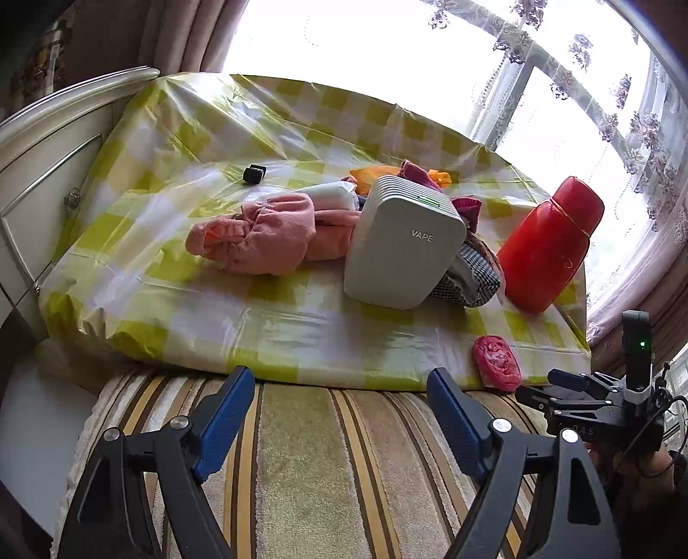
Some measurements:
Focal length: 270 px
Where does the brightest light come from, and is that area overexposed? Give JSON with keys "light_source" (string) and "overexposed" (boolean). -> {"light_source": "window", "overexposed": true}
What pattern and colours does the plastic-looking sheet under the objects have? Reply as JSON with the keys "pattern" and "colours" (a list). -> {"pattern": "checked", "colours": ["yellow-green", "white"]}
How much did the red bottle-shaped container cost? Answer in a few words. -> Can't tell from the photo.
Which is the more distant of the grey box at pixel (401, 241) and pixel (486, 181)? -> Pixel (486, 181).
